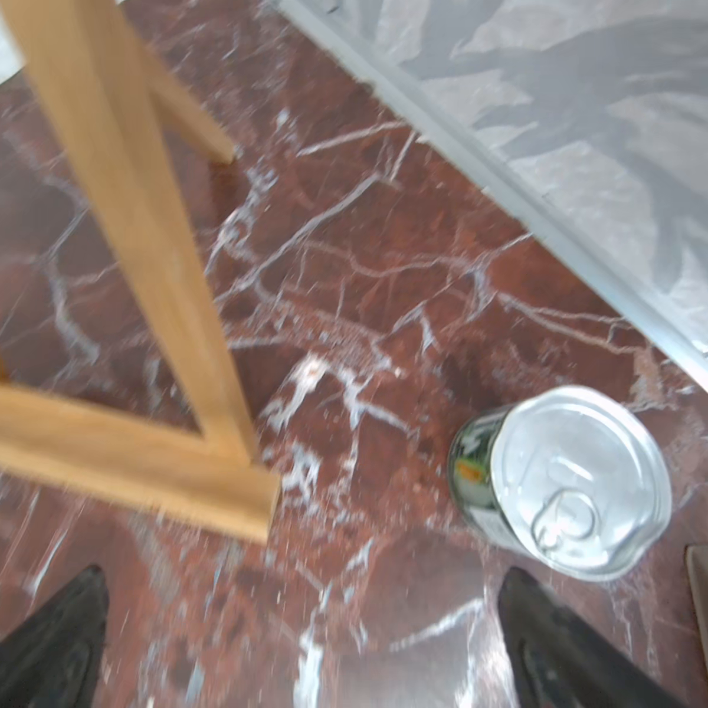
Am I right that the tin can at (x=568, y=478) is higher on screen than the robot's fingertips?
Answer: Yes.
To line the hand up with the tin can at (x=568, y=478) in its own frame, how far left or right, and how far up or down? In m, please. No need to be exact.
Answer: Go 0.12 m right and 0.03 m down.
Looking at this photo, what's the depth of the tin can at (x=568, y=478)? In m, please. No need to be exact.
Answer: Around 0.17 m.
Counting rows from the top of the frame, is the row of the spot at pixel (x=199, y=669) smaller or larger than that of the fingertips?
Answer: The row number is larger for the spot at pixel (x=199, y=669).
